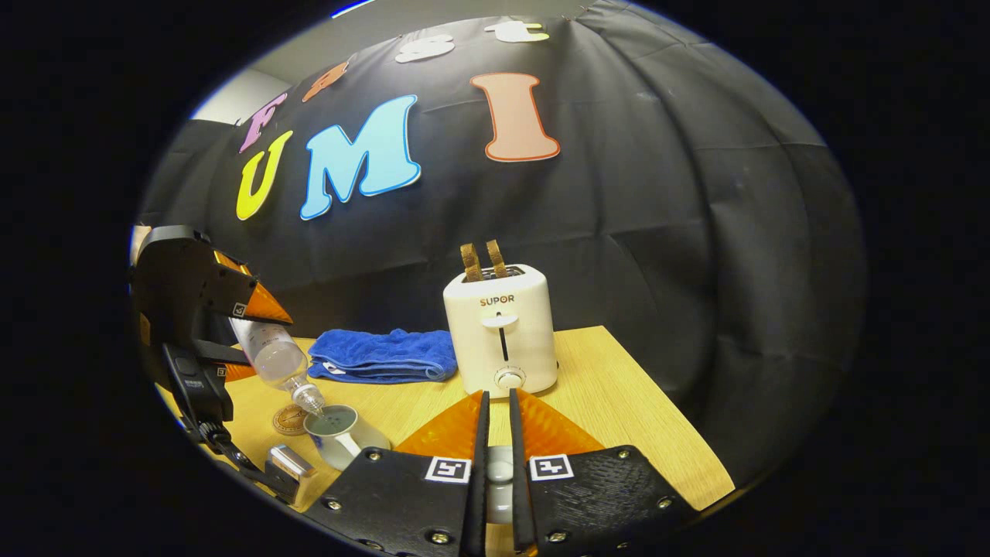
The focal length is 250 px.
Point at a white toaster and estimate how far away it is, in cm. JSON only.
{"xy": [500, 319], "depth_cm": 25.3}
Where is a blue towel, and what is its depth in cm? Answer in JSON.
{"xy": [400, 357], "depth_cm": 36.9}
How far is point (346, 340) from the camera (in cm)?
45.5
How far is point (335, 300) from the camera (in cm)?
50.7
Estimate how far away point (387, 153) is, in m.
0.43
